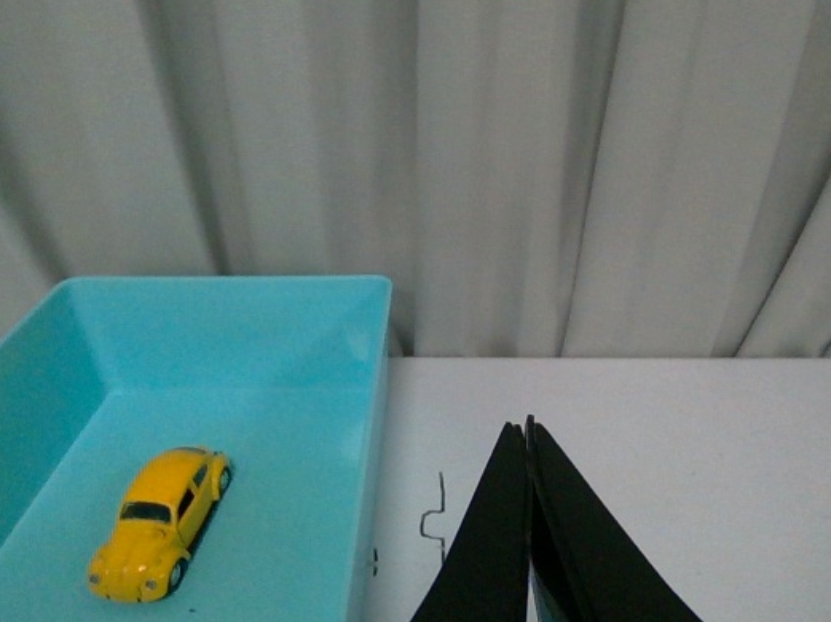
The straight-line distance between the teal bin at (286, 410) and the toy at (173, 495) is 12.5 centimeters.
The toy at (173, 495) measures 4.7 centimeters across.
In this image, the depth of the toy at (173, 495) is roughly 36.5 centimeters.
